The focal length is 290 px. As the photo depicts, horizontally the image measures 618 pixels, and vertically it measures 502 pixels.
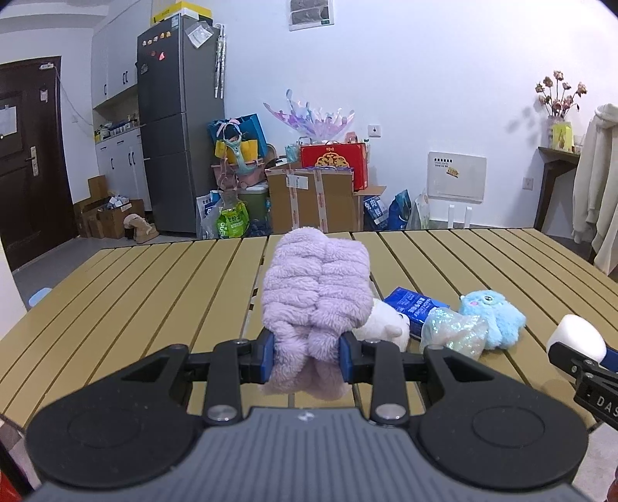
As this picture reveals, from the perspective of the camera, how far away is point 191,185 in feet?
6.42

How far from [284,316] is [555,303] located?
429mm

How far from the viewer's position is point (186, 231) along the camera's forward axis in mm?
2137

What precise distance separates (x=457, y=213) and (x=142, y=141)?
250.2cm

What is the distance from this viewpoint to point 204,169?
6.665 ft

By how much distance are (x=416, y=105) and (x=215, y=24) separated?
73.55 inches

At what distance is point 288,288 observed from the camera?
14.3 centimetres

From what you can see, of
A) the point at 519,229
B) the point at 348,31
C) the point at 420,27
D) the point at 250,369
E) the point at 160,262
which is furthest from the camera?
the point at 348,31

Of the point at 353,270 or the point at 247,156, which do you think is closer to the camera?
the point at 353,270

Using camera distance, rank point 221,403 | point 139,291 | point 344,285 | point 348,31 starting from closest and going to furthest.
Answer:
point 221,403
point 344,285
point 139,291
point 348,31

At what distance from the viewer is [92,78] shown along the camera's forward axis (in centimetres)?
212.9

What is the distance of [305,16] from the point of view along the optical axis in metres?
1.62

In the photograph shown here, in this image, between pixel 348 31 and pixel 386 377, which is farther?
pixel 348 31

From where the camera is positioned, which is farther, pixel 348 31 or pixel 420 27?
pixel 348 31

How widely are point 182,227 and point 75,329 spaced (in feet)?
6.41

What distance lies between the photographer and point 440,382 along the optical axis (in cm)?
7.1

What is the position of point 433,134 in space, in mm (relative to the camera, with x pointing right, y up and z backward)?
(866, 856, -1738)

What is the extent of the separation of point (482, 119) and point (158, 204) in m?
2.56

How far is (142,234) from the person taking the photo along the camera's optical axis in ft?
7.05

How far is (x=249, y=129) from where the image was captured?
6.315 feet

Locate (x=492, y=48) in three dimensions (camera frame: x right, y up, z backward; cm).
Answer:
(127.9, 145.9, -128.7)

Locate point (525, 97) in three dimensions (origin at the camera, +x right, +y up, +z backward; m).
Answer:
(1.516, 1.126, -1.342)

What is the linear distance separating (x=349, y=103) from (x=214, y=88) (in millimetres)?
1109
